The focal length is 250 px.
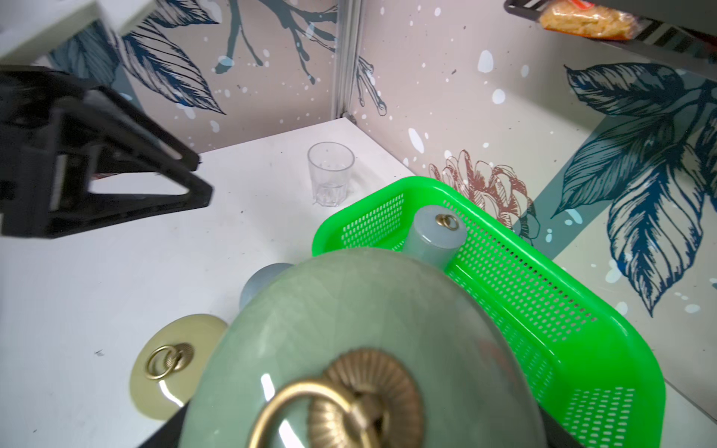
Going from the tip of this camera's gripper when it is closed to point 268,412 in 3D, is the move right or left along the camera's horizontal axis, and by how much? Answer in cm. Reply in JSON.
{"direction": "left", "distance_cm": 1.8}

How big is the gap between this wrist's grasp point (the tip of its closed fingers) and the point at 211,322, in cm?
21.0

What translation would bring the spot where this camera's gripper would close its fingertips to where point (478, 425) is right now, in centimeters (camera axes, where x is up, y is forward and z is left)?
(1.4, -4.6, -2.3)

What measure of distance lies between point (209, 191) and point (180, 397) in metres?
0.165

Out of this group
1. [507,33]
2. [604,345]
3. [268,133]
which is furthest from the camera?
[268,133]

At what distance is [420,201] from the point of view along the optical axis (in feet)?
1.442

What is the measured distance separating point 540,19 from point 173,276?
1.696 ft

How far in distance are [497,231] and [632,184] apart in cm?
20.0

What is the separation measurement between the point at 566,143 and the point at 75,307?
72.3 cm

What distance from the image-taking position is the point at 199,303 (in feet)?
1.104

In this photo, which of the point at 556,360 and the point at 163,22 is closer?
the point at 556,360

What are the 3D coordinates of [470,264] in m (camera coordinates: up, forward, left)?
(-0.066, 0.422, -0.188)

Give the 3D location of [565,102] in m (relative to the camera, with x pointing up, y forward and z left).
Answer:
(0.171, 0.385, -0.317)

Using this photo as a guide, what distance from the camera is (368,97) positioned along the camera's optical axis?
0.672 metres

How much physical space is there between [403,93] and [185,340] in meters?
0.589

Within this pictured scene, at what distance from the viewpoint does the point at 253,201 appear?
1.530 feet

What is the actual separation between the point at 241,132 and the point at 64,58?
28.6cm

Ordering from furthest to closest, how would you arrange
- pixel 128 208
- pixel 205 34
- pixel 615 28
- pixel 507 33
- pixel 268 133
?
1. pixel 268 133
2. pixel 205 34
3. pixel 507 33
4. pixel 615 28
5. pixel 128 208

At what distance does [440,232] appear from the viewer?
13.90 inches

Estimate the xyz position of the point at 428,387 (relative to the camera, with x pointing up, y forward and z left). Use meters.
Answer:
(-0.030, 0.050, -0.014)

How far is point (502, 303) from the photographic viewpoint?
399mm

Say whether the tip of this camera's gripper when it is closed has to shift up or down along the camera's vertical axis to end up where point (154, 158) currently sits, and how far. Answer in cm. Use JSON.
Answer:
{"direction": "up", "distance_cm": 8.2}

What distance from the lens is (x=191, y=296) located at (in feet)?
1.120

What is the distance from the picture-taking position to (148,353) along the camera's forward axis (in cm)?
21.6

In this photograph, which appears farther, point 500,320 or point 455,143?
point 455,143

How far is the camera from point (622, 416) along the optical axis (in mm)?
253

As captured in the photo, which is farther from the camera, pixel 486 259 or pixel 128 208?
pixel 486 259
